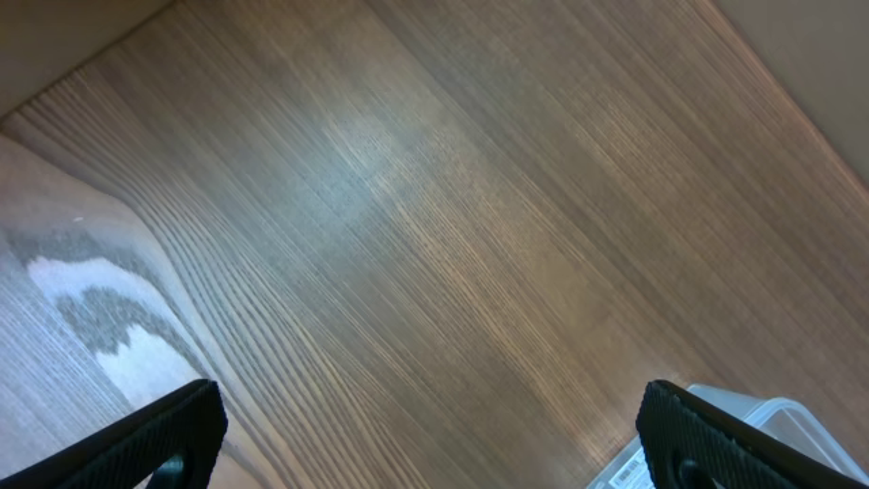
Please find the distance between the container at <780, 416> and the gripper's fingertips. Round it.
14 inches away.
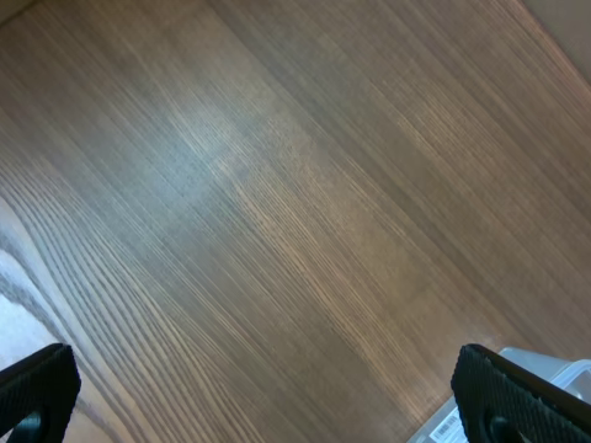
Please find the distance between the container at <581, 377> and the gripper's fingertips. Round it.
13 inches away.
